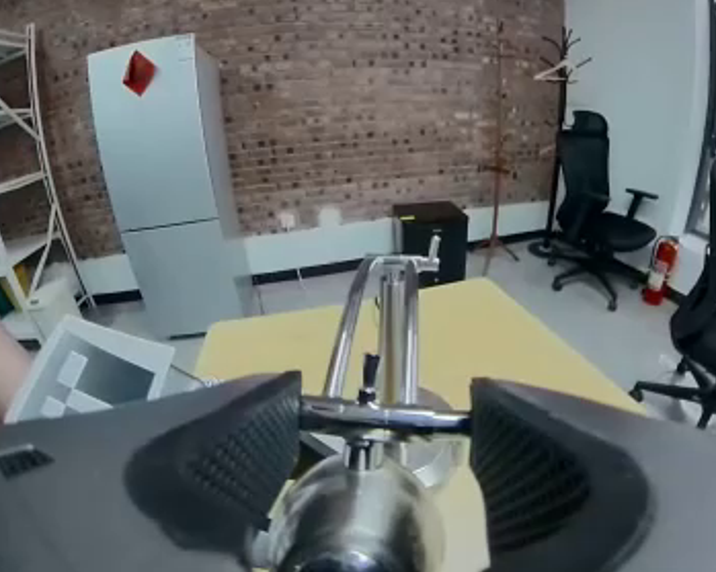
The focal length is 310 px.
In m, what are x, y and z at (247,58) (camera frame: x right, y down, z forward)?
(-0.709, -1.329, 1.499)

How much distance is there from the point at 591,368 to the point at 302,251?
1973 millimetres

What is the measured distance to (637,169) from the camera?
4.875 feet

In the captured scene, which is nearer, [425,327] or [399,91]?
[425,327]

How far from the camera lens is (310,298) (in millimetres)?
2015

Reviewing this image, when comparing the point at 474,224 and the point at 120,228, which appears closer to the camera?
the point at 120,228

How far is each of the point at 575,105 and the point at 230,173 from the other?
2635 mm

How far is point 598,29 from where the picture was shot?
134.6cm

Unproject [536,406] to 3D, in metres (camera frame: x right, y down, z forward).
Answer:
(0.048, 0.035, 0.076)

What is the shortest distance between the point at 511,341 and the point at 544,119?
2.42m

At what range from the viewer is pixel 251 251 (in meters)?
2.13

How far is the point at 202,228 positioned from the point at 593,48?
9.450ft

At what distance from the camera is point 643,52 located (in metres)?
1.12

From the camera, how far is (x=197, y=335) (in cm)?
175.3

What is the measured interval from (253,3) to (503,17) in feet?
5.76

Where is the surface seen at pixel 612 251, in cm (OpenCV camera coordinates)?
(144.2, -14.3, 141.6)

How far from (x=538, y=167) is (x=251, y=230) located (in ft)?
7.71

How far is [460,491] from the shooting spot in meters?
0.31

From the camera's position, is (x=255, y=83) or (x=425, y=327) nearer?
(x=425, y=327)

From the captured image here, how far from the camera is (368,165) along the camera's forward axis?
196.7 centimetres

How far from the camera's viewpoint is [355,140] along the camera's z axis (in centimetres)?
187.0
